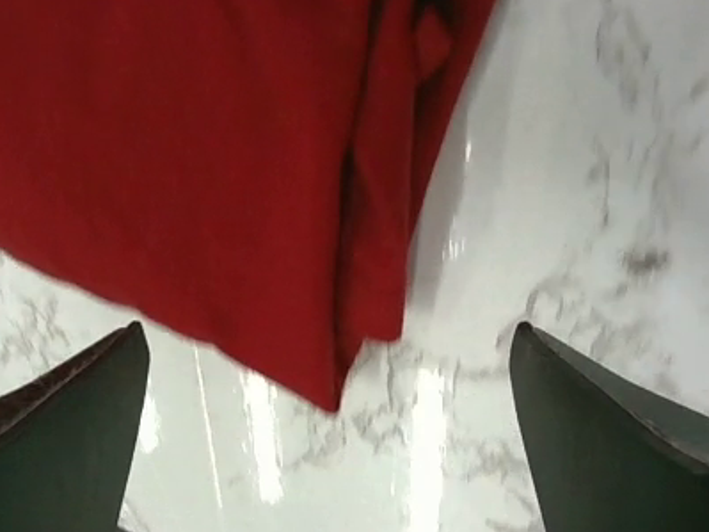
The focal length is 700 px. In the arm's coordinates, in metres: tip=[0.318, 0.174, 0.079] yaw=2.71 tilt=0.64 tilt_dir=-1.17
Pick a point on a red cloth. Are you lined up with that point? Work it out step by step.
Red cloth: pixel (159, 56)
Going straight down, the gripper lands at: (442, 227)
Offset right in the image ~ -0.077 m
Offset up in the image ~ 0.047 m
Image right, in the arm's axes = (cos(yaw), sin(yaw)) = (cos(2.71), sin(2.71)) = (-0.908, 0.418)
Image up, in the arm's axes = (-sin(yaw), cos(yaw)) = (-0.418, -0.908)
Move = offset right * image right + offset up * image up = -0.077 * (-0.908, 0.418) + 0.047 * (-0.418, -0.908) = (0.050, -0.075) m
Goal = tip + move = (0.318, 0.174) + (0.050, -0.075) = (0.368, 0.099) m
Length of the move = sqrt(0.050**2 + (-0.075)**2) = 0.090 m
Lined up (within 0.02 m)? 0.090 >= 0.02, so no
